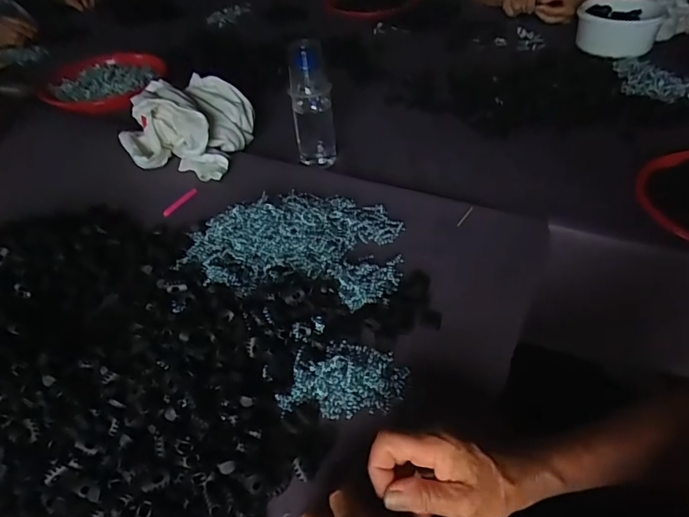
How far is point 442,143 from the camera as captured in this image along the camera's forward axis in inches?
32.99

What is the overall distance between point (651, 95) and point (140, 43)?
112.7cm

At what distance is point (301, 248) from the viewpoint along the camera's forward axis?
59.6cm

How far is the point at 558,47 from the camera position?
3.487 ft

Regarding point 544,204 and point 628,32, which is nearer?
point 544,204

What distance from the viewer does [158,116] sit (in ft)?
2.53

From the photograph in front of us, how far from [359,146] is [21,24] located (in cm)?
112.3

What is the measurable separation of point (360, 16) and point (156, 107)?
66.8cm

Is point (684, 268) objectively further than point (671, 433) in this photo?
Yes

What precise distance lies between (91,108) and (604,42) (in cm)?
100.7

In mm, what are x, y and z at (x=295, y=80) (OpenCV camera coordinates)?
(-69, -252, 702)

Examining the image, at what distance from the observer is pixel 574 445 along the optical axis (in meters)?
0.37

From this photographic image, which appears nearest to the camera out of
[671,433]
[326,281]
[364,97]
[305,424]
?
[671,433]

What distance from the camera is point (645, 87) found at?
90.1cm

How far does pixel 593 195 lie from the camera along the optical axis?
2.600 feet

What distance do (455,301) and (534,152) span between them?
413mm

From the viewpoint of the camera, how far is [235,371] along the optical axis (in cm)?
45.7

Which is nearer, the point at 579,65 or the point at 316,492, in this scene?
the point at 316,492

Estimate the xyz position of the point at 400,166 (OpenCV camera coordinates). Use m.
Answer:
(0.092, -0.151, 0.808)

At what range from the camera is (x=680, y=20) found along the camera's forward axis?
41.60 inches

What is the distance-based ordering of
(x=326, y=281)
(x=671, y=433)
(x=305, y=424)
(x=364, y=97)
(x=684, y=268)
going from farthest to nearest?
(x=364, y=97) > (x=684, y=268) > (x=326, y=281) > (x=305, y=424) > (x=671, y=433)

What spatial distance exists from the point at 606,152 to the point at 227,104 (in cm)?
62.3

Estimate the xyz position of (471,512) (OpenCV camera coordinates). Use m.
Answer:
(0.085, 0.169, 0.331)
